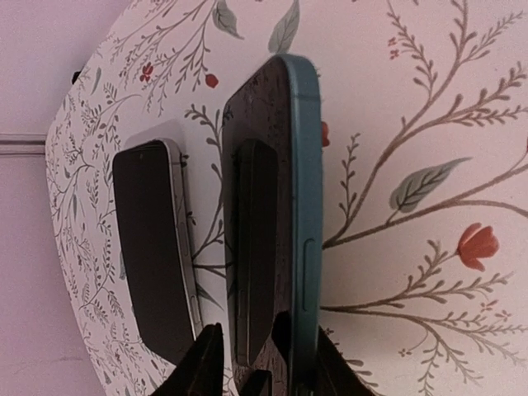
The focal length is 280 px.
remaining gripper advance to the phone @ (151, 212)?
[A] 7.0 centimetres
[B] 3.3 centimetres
A
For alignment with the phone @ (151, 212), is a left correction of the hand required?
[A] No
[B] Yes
B
